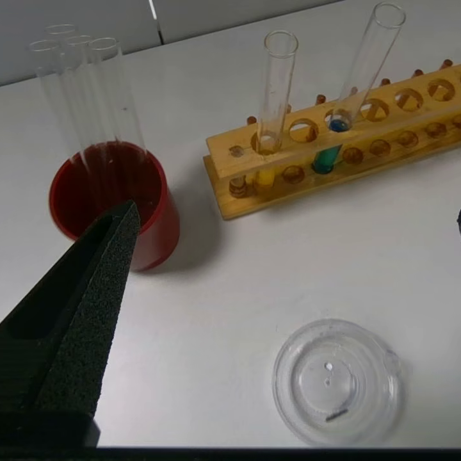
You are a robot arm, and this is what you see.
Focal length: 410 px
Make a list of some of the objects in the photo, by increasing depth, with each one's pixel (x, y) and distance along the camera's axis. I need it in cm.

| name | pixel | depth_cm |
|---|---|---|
| glass test tube | [384, 25] | 22.1 |
| glass test tube | [78, 86] | 24.6 |
| red cup | [119, 172] | 31.2 |
| clear petri dish | [335, 382] | 32.9 |
| glass test tube | [57, 32] | 39.0 |

